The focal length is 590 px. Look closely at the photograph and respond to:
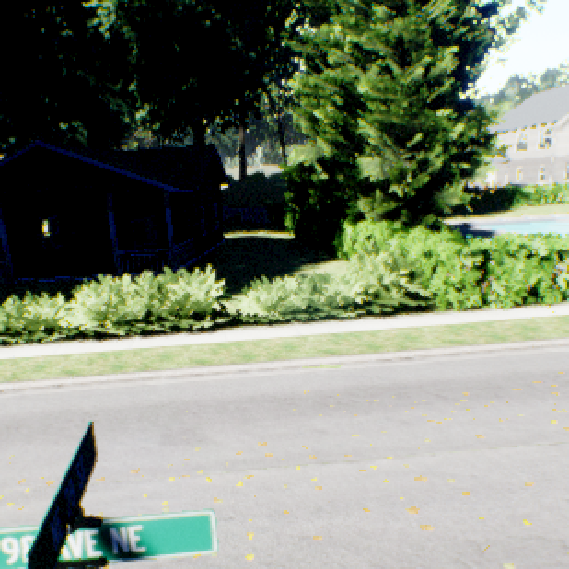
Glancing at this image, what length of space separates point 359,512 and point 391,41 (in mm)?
23053

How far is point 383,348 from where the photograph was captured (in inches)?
488

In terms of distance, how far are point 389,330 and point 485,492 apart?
24.5ft

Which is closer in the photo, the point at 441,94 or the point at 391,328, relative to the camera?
the point at 391,328

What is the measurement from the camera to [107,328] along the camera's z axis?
14623mm

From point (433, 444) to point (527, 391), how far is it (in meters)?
2.80

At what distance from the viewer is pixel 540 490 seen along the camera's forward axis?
21.6 ft

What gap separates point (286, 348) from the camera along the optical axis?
1274cm

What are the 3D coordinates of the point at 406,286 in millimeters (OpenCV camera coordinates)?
(3060, 176, 15497)

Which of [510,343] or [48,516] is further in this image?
[510,343]

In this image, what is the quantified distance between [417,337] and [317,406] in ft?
14.4

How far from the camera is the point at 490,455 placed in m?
7.50

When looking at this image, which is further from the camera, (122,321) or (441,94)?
(441,94)

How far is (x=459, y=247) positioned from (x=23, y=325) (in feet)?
36.7

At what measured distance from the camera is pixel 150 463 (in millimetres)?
7599

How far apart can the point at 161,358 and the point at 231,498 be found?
20.5 ft

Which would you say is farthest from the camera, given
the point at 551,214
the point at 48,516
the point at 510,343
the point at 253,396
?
the point at 551,214

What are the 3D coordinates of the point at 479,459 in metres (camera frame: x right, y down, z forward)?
(2.47, 2.26, 7.41)

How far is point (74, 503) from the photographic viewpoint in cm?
194

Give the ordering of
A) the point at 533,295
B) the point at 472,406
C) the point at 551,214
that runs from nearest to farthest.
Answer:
the point at 472,406
the point at 533,295
the point at 551,214

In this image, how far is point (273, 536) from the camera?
578 centimetres

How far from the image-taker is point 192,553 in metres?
2.00

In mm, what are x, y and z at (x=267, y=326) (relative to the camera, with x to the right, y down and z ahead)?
(-446, 1162, 14927)
